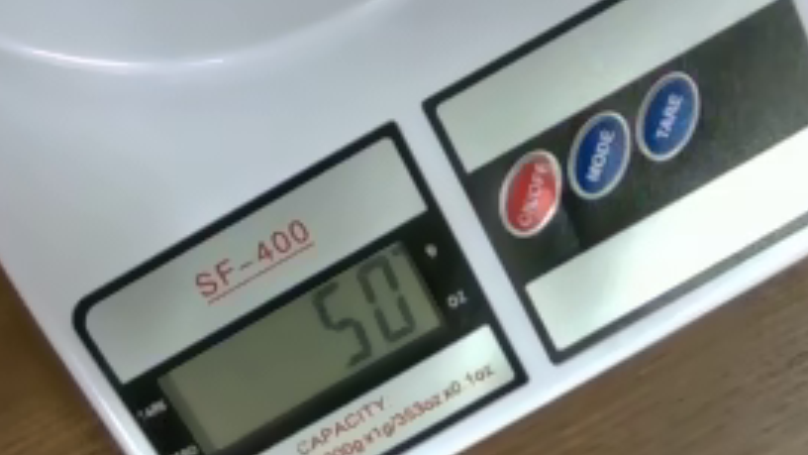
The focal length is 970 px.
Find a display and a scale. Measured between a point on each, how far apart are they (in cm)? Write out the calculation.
Display: at (360, 316), depth ~ 18.0 cm
Scale: at (381, 144), depth ~ 17.2 cm
Offset in the image plane ~ 3.1 cm
Depth offset = 18.0 - 17.2 = 0.8 cm
Straight-line distance = sqrt(offset in the image plane**2 + depth offset**2) = sqrt(3.1**2 + 0.8**2) = 3.2 cm
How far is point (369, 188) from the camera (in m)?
0.17
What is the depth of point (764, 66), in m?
0.18
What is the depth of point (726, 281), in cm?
18.7
